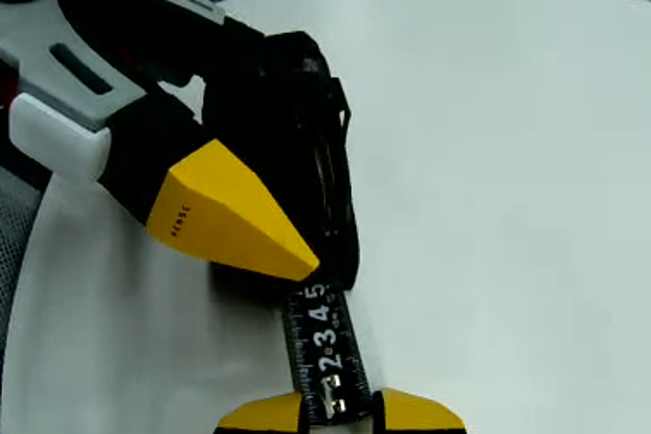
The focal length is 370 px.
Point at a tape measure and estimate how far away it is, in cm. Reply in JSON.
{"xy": [328, 367], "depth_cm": 11.0}
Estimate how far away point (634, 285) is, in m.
0.138
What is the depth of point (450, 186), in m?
0.180
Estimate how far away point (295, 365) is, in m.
0.112
